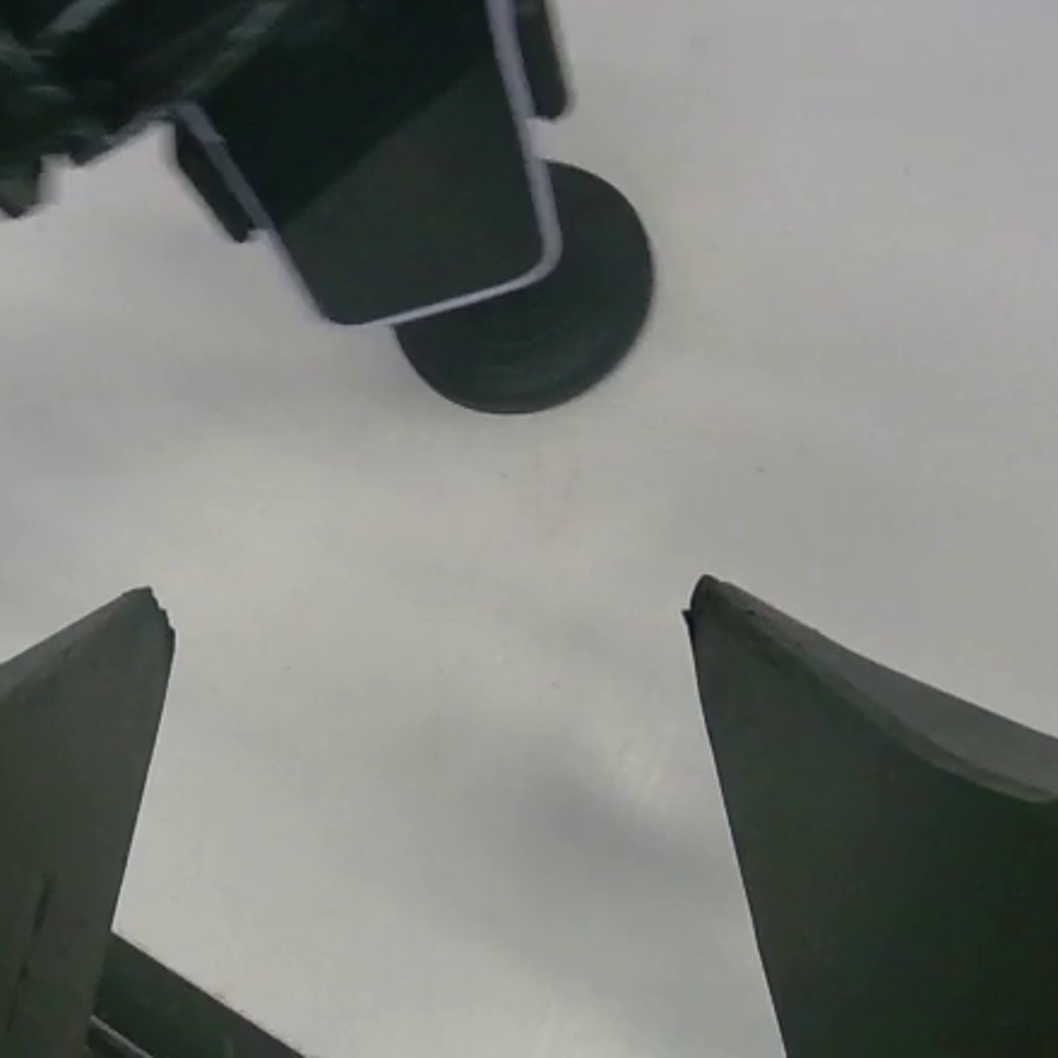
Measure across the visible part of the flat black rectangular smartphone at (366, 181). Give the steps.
Actual size ≈ 7.5 cm
Edge pixels: (277, 251), (523, 62)
Size in the image = √((523 − 277)² + (251 − 62)²) = 310 px
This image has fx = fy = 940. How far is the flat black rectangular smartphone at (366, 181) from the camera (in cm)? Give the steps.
Depth = focal length × actual size ÷ size in the image = 940 × 7.5 ÷ 310 = 22.7 cm
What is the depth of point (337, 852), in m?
0.354
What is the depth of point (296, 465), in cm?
40.8
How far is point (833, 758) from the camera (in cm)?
9.7
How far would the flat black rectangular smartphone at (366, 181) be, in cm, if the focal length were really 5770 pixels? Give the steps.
Depth = focal length × actual size ÷ size in the image = 5770 × 7.5 ÷ 310 = 139.6 cm
